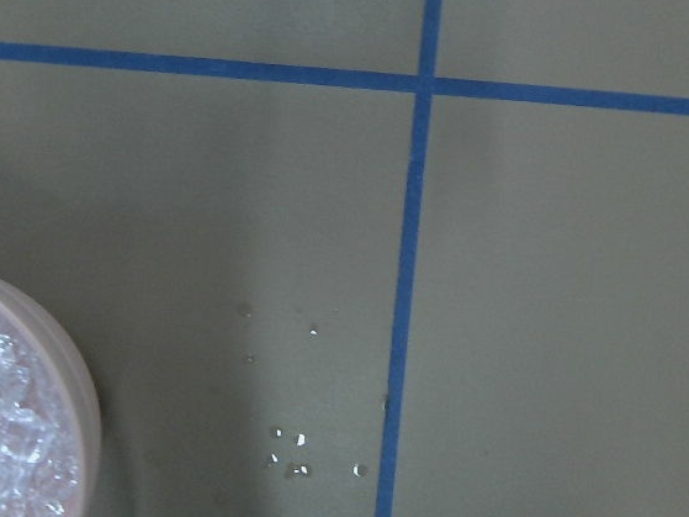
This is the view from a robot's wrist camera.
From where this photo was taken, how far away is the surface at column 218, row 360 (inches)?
13.5 inches.

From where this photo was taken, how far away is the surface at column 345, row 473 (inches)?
13.9 inches.

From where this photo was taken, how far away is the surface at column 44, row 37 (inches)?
12.8 inches.

